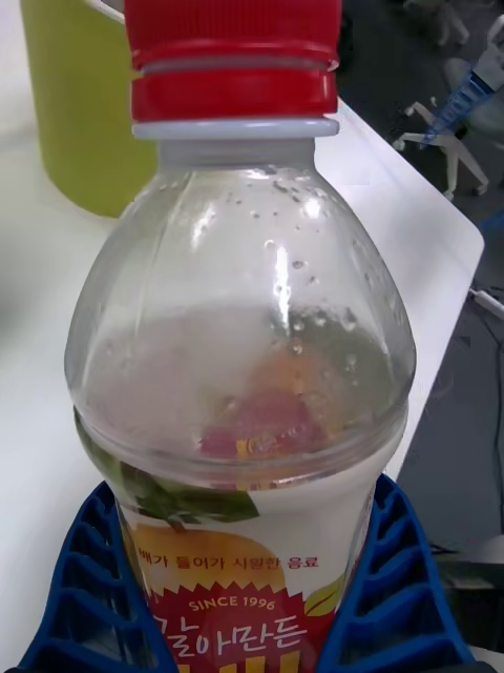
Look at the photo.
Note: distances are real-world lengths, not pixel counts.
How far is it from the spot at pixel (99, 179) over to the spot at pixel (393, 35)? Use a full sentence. Measured point to point, the spot at pixel (99, 179) and the spot at pixel (393, 35) are 303 centimeters apart.
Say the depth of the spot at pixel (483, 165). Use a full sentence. The scene depth at the spot at pixel (483, 165) is 250 centimeters.
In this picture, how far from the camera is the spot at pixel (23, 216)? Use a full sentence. The scene depth at the spot at pixel (23, 216) is 42 centimeters.
